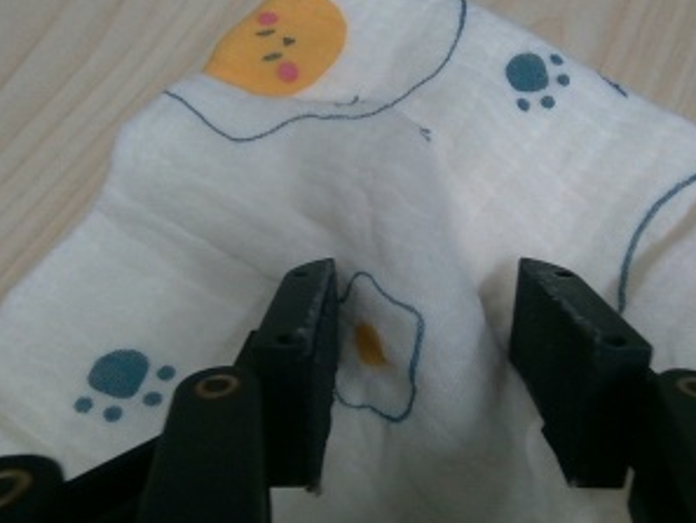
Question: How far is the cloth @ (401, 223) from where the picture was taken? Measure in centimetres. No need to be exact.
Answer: 10 cm or so.

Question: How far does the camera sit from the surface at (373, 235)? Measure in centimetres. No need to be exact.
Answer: About 10 cm from the camera.

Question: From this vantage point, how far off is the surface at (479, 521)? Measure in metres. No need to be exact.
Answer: Roughly 0.08 m from the viewpoint.

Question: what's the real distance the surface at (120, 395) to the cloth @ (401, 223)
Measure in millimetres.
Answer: I'd say 68 mm.

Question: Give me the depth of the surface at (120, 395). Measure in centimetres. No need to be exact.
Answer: It's roughly 11 cm from the lens.

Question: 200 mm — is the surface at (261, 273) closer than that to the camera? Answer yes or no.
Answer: yes

